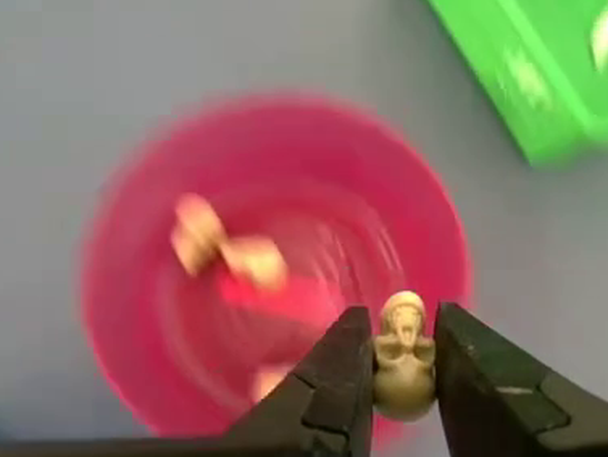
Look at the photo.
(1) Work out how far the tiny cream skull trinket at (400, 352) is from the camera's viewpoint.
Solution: 9.8 cm
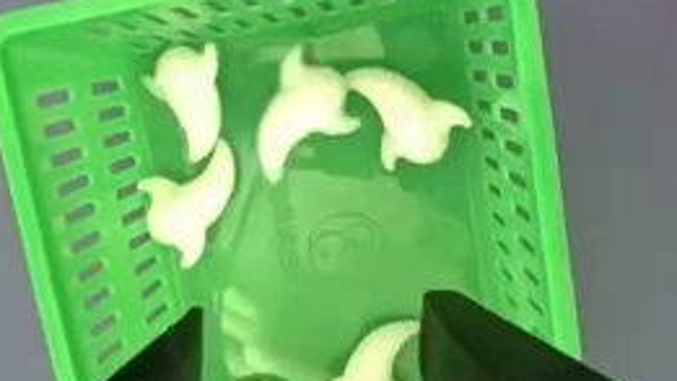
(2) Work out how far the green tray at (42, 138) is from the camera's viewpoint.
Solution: 18.5 cm
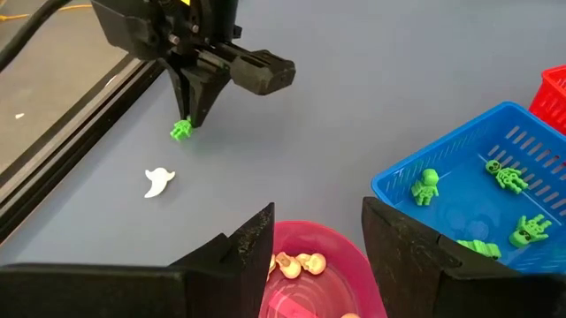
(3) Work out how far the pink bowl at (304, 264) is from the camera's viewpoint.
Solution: 22.3 cm
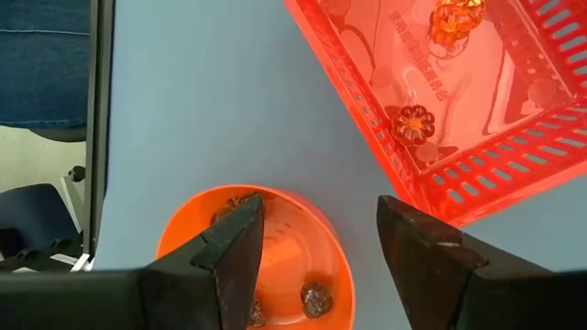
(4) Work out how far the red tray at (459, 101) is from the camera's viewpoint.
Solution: 16.6 cm
